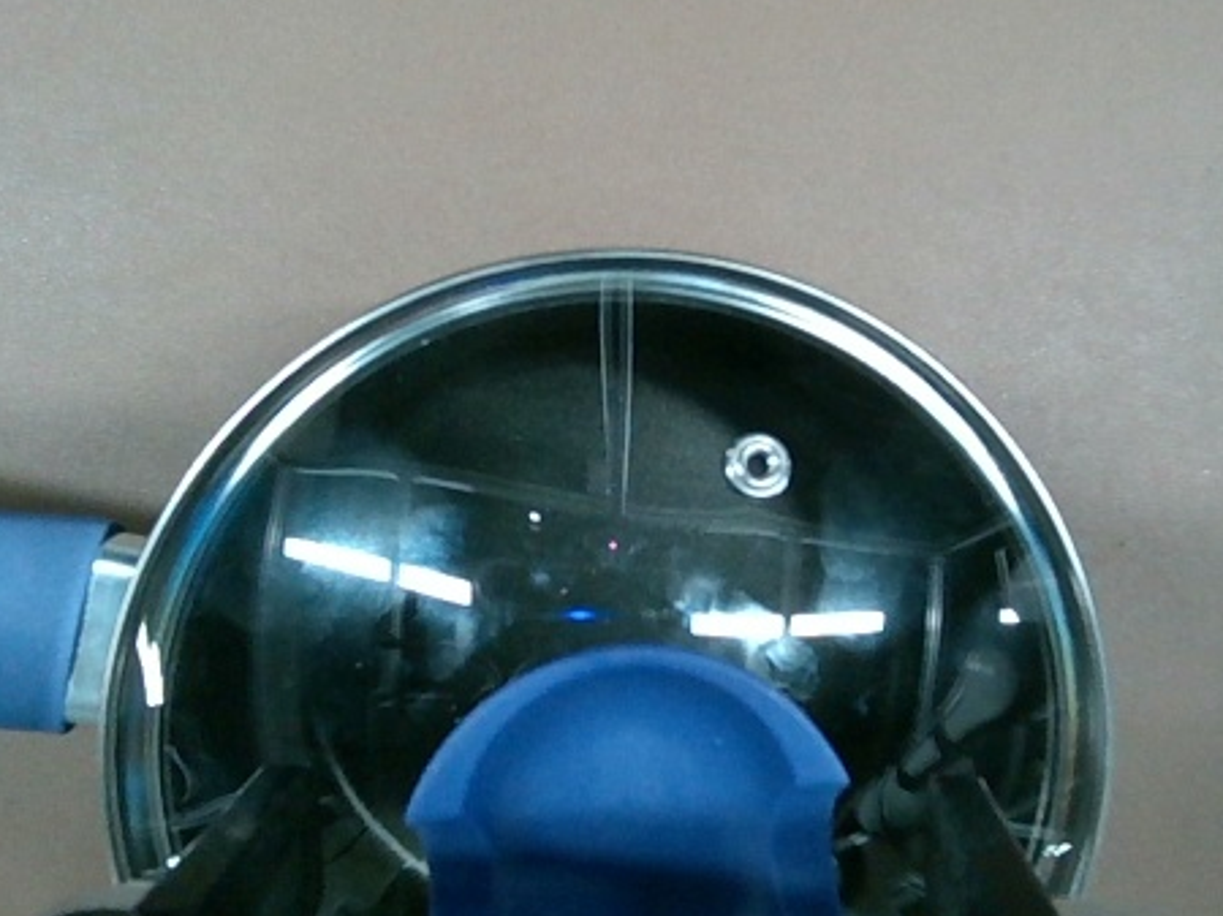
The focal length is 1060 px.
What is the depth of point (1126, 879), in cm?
27.3
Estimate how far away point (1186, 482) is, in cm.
27.2
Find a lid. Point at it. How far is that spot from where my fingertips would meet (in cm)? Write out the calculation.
Where the fingertips would meet: at (624, 836), depth: about 16.4 cm
Lid: at (563, 455), depth: about 18.7 cm
Forward = object depth - fingertip depth = 18.7 - 16.4 = 2.3 cm
Right of the fingertips: about -1.2 cm
Down from the fingertips: about -5.9 cm
Total distance = sqrt(forward^2 + right^2 + down^2) = sqrt(2.3^2 + (-1.2)^2 + (-5.9)^2) = 6.4 cm
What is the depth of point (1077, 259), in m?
0.268
